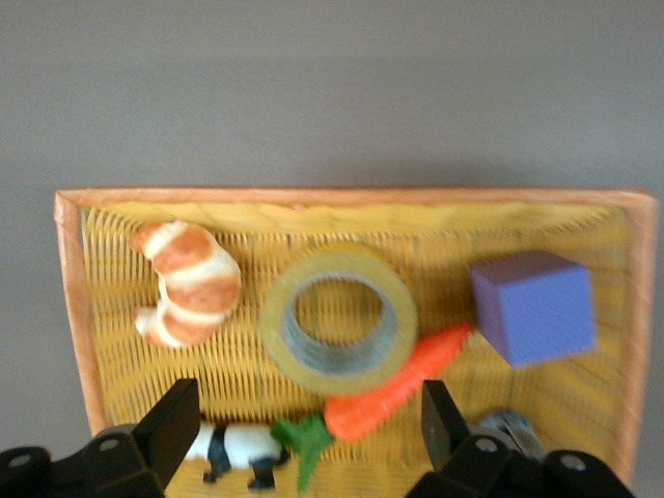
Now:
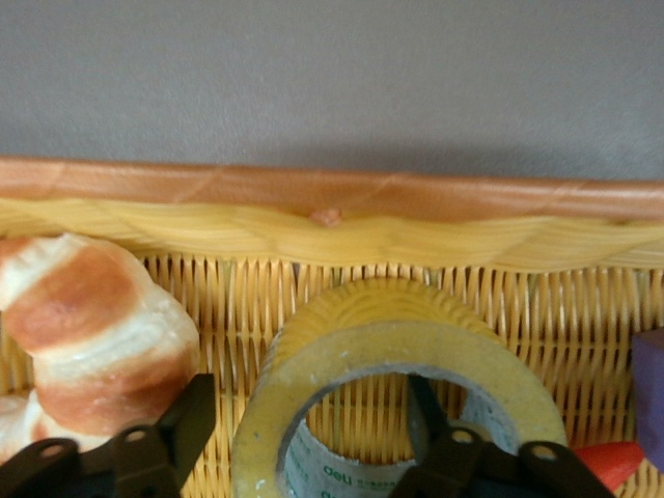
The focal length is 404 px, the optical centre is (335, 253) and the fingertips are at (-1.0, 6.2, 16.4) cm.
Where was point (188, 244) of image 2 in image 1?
[233, 225]
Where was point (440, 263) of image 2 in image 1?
[362, 230]
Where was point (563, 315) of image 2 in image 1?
[432, 257]
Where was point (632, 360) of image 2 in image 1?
[471, 281]
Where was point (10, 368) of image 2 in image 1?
[148, 292]
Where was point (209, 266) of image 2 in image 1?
[243, 237]
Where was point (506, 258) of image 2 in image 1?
[394, 226]
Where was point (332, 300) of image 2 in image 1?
[307, 252]
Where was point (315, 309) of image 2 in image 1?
[299, 257]
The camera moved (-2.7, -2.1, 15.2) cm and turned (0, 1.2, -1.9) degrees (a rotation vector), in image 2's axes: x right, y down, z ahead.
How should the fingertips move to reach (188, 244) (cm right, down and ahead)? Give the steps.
In image 1: (233, 225)
Lens distortion: small
With the camera's turn undone = (233, 225) rotated by (0, -1.2, 1.9) degrees = (225, 221)
Parallax in x = 225 - 188 = 37 px
Pixels from centre = 225 - 335 = -110 px
Depth = (focal length * move right - pixels from centre * move ahead) / parallax = (404 * (-2.7) - (-110) * 15.2) / 37 = (-1090.8 - (-1672)) / 37 = 581.2 / 37 = 15.7 cm
Right of the camera = (x - centre x) * depth / focal length = (188 - 335) * 15.7 / 404 = -5.7 cm
Down from the camera = (y - centre y) * depth / focal length = (244 - 253) * 15.7 / 404 = -0.3 cm
From the fingertips = (right, down, depth) - fingertips = (-5.7, -0.3, 15.7) - (-1.0, 6.2, 16.4) = (-4.7, -6.5, -0.7) cm
Between the fingers? no
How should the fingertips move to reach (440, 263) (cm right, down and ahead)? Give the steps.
In image 1: (362, 230)
Lens distortion: small
With the camera's turn undone = (362, 230) rotated by (0, -1.2, 1.9) degrees = (354, 231)
Parallax in x = 354 - 440 = -86 px
Pixels from centre = 354 - 335 = 19 px
Depth = (focal length * move right - pixels from centre * move ahead) / parallax = (404 * (-2.7) - 19 * 15.2) / (-86) = (-1090.8 - 288.8) / (-86) = -1379.6 / (-86) = 16.0 cm
Right of the camera = (x - centre x) * depth / focal length = (440 - 335) * 16.0 / 404 = 4.2 cm
Down from the camera = (y - centre y) * depth / focal length = (263 - 253) * 16.0 / 404 = 0.4 cm
From the fingertips = (right, down, depth) - fingertips = (4.2, 0.4, 16.0) - (-1.0, 6.2, 16.4) = (5.2, -5.8, -0.4) cm
Between the fingers? no
